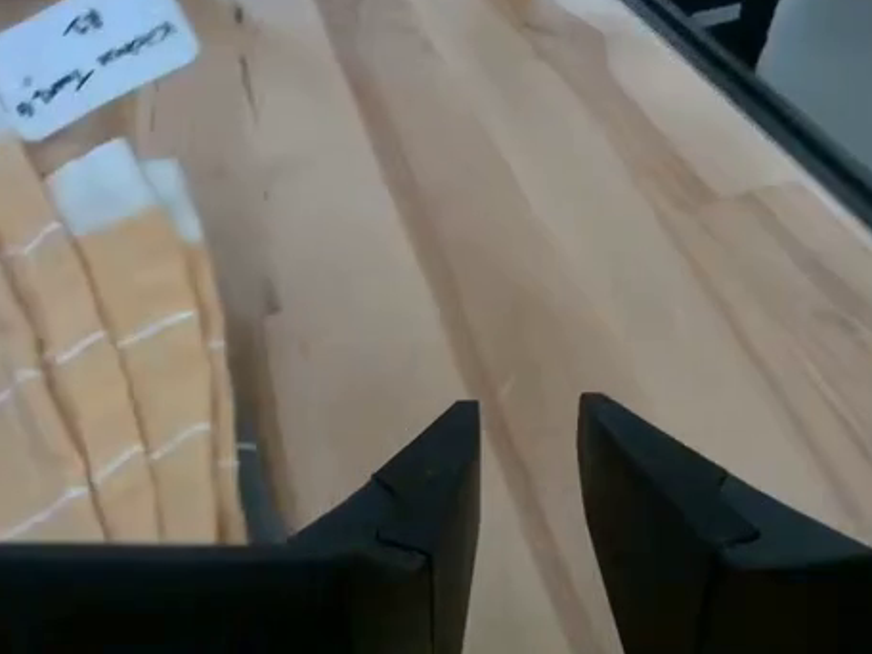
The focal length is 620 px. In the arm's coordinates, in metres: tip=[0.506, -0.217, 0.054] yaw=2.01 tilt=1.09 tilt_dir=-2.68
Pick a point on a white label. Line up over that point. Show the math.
White label: pixel (94, 50)
Going straight down, the gripper lands at: (528, 537)
Gap right in the picture ~ -0.104 m
Gap up in the picture ~ 0.093 m
Picture right, in the arm's axes = (cos(yaw), sin(yaw)) = (cos(2.01), sin(2.01)) = (-0.425, 0.905)
Picture up, in the arm's axes = (-sin(yaw), cos(yaw)) = (-0.905, -0.425)
Move = gap right * picture right + gap up * picture up = -0.104 * (-0.425, 0.905) + 0.093 * (-0.905, -0.425) = (-0.040, -0.134) m
Target = tip + move = (0.506, -0.217) + (-0.040, -0.134) = (0.466, -0.351) m
Distance to move = sqrt((-0.040)**2 + (-0.134)**2) = 0.140 m
Already lined up (within 0.02 m)? 0.140 >= 0.02, so no
